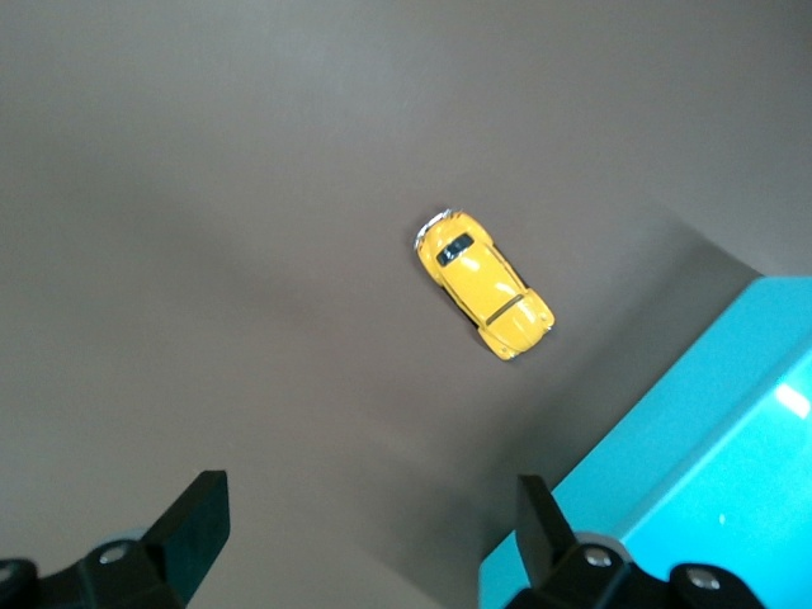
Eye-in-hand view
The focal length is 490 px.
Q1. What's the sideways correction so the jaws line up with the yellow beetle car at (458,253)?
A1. 0.044 m right

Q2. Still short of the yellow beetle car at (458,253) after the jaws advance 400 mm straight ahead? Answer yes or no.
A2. no

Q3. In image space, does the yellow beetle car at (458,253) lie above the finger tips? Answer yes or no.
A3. yes

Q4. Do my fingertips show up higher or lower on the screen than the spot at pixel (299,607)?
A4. higher

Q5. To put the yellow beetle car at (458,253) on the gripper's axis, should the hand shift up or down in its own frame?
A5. up

